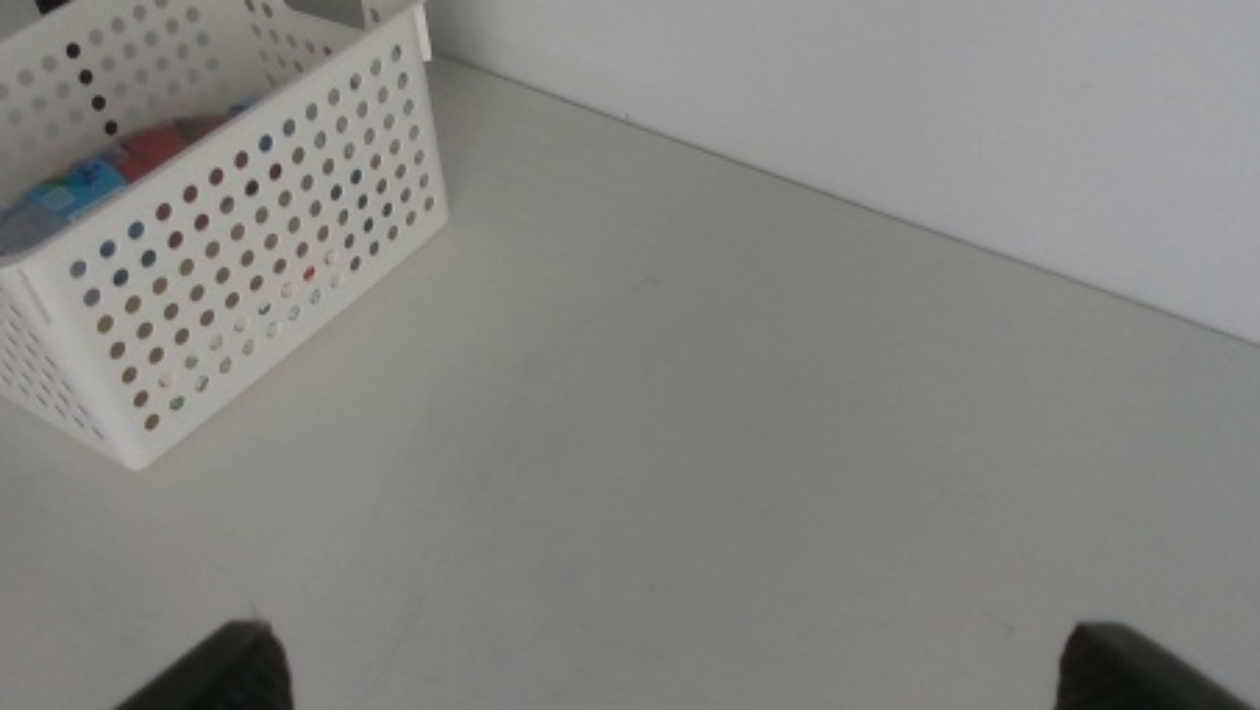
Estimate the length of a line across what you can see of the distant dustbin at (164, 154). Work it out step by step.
True size: about 22.2 cm
Opposite edges: (53, 10), (306, 338)
Size in pixels = sqrt((306 - 53)^2 + (338 - 10)^2) = 414 px
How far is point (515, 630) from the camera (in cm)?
51.8
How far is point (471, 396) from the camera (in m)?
0.628
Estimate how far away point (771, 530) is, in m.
0.541
